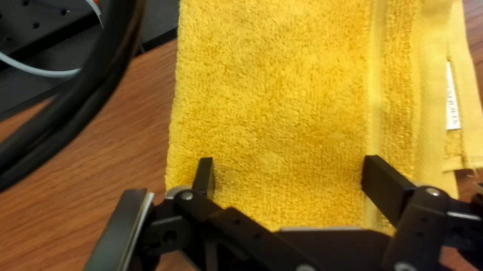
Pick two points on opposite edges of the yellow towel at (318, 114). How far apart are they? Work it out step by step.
Actual span ≈ 15.8 cm
Opposite edges: (171, 114), (445, 114)
Span in the image = 445 − 171 = 274 px
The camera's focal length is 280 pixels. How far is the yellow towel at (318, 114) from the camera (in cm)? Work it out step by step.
Depth = focal length × actual span / span in the image = 280 × 15.8 / 274 = 16.1 cm
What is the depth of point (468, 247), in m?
0.109
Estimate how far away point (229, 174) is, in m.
0.160
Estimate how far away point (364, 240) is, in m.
0.090
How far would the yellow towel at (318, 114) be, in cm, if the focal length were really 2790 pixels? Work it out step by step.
Depth = focal length × actual span / span in the image = 2790 × 15.8 / 274 = 160.9 cm
